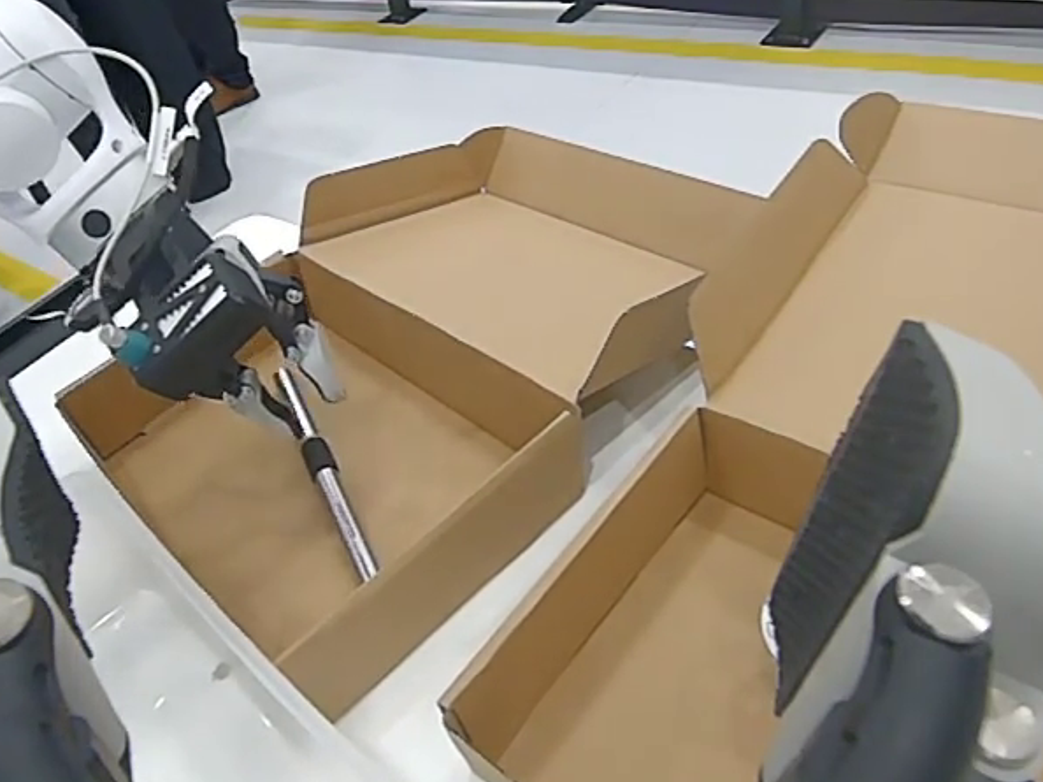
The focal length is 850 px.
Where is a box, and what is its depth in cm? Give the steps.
Location: (492, 278)
Endpoints: (186, 568), (630, 164)
Size in pixels = √((630 − 186)² + (568 − 164)²) = 600 px
Physical size ≈ 41.4 cm
Depth = focal length × physical size / size in pixels = 850 × 41.4 / 600 = 58.6 cm
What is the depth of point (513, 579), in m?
0.471
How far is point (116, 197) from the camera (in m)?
0.458
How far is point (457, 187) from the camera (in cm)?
74.3
